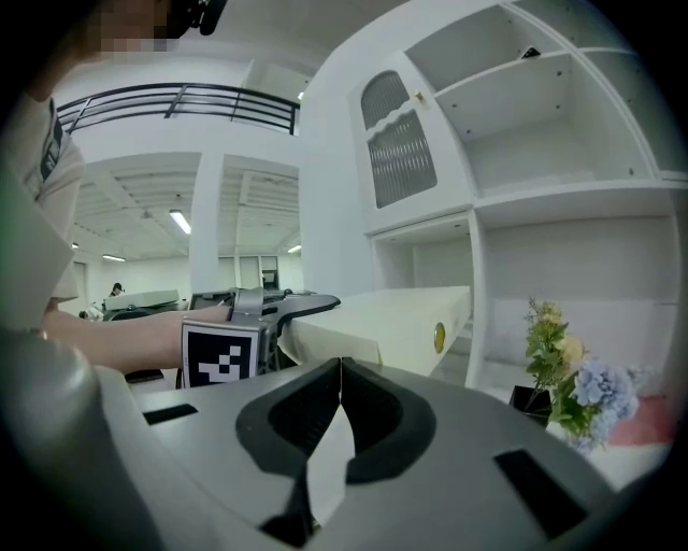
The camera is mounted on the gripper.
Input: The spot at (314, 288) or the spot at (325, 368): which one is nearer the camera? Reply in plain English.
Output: The closer one is the spot at (325, 368).
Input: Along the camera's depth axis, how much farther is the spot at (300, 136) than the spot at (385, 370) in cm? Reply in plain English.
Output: Depth difference is 133.1 centimeters.
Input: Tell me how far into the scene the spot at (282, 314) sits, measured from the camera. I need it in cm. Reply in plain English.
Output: It's 17.0 centimeters away.
